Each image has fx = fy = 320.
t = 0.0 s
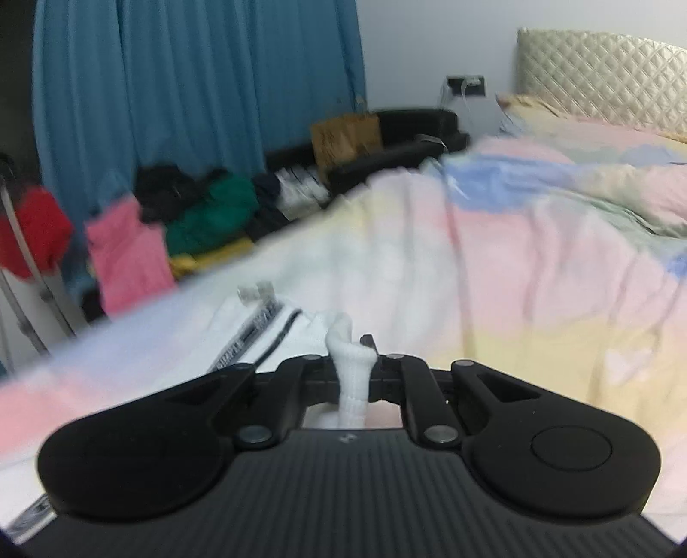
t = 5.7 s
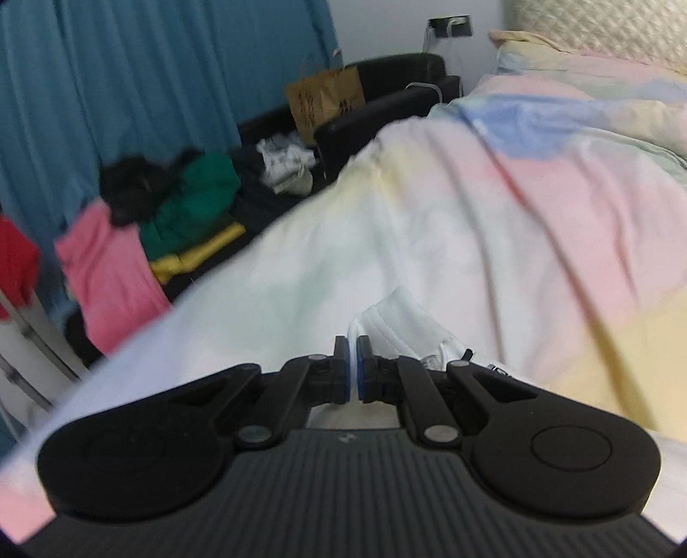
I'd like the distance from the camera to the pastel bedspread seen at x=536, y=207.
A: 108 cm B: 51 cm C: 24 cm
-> C
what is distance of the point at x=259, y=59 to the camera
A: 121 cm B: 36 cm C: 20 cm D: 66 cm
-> A
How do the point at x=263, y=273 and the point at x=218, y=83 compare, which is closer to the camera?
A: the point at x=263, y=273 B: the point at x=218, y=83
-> A
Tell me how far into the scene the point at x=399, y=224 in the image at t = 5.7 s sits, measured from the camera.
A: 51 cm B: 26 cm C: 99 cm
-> B
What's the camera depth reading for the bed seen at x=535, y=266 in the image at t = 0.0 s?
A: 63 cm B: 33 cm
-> B
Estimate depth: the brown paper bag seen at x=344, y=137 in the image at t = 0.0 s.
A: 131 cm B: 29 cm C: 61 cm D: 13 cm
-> A
